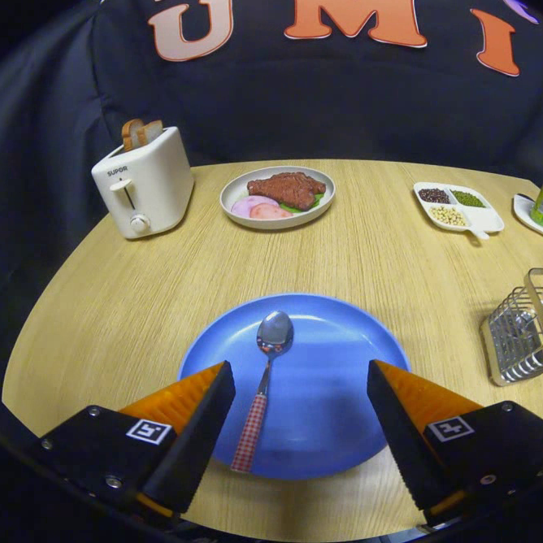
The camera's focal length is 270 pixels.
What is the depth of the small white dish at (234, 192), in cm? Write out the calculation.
Real size: about 19.6 cm
Edge pixels: (219, 197), (332, 197)
Size in pixels = 332 - 219 = 113 px
Distance = focal length * real size / size in pixels = 270 * 19.6 / 113 = 46.8 cm
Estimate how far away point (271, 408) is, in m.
0.198
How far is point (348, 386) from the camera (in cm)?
21.0
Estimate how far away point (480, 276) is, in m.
0.299
